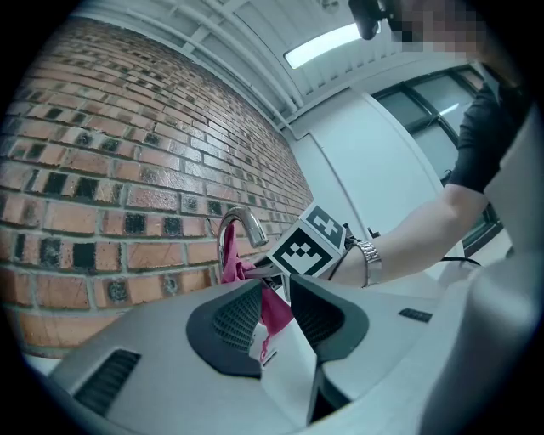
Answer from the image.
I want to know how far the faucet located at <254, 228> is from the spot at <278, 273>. About 7.0 cm apart.
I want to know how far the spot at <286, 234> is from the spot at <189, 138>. About 46.4 cm apart.
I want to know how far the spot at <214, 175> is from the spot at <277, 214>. About 35.6 cm apart.
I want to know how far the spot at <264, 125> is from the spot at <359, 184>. About 121.8 cm apart.
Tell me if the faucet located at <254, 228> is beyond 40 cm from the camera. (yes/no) no
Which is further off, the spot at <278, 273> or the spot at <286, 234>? The spot at <278, 273>.
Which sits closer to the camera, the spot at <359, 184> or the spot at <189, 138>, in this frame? Closer: the spot at <189, 138>
